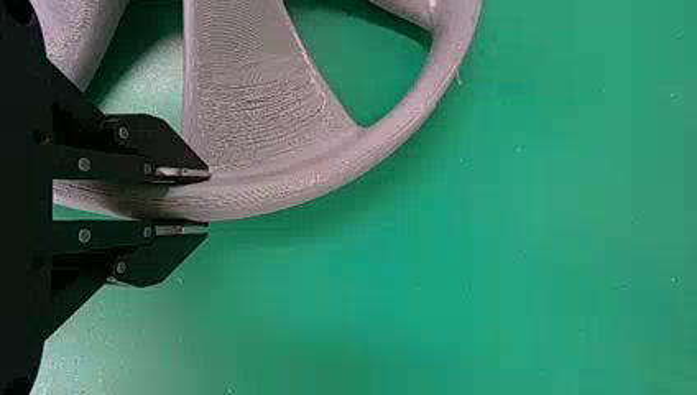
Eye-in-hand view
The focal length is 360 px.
### From the camera, how far is point (96,328)?
1. 253 mm
2. 548 mm
1.

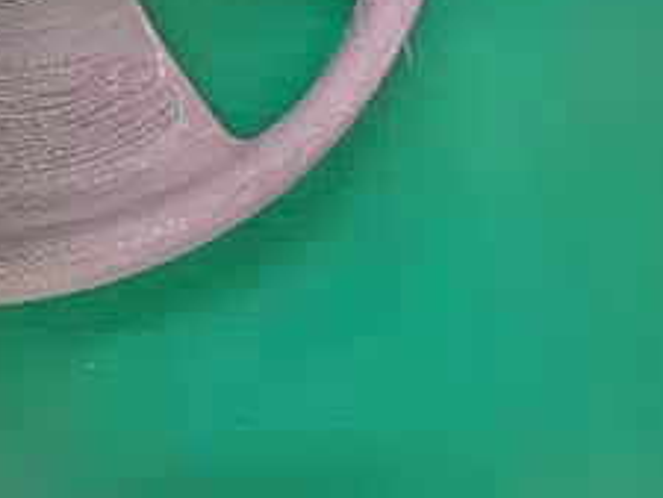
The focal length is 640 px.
### From the camera, how far is point (237,411)?
1. 288 mm
2. 188 mm
3. 442 mm
4. 679 mm
1.

